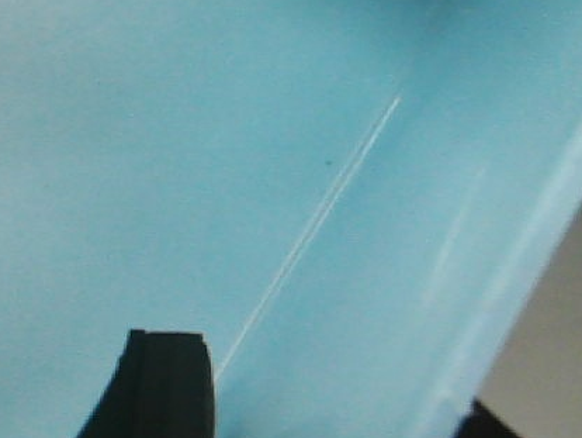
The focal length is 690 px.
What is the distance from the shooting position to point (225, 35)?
0.201 meters

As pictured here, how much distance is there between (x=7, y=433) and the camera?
0.197 meters

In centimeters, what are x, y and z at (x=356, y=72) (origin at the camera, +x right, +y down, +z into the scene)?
(1.9, -4.2, 19.8)

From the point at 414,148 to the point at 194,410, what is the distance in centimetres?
9.8

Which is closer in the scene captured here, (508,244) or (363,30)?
(508,244)

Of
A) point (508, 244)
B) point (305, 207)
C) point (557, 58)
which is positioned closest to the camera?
point (508, 244)

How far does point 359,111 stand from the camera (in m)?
0.195

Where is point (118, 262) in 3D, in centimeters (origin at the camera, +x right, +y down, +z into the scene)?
(-5.0, 1.3, 20.2)

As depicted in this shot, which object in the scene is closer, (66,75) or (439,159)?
(439,159)

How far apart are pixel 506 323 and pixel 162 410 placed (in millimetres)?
44

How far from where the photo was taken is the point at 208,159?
19.7 cm

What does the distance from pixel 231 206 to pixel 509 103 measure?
0.090m

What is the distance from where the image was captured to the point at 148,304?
0.196 m

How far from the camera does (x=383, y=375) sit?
0.099 meters

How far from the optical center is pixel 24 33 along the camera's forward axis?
19.2cm

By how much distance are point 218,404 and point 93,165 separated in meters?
0.078

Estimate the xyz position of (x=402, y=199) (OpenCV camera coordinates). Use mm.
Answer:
(24, -4, 152)

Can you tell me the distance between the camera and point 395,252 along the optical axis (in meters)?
0.134

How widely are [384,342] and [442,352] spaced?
0.022 meters

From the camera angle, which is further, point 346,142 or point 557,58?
point 346,142

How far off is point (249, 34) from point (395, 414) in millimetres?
142

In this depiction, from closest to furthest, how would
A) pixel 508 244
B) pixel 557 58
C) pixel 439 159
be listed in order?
pixel 508 244, pixel 557 58, pixel 439 159

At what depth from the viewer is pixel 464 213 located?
0.375 feet
